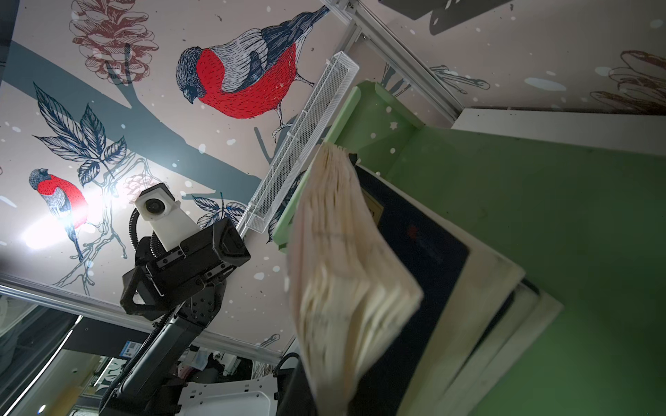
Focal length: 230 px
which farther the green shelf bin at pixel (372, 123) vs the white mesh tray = white mesh tray
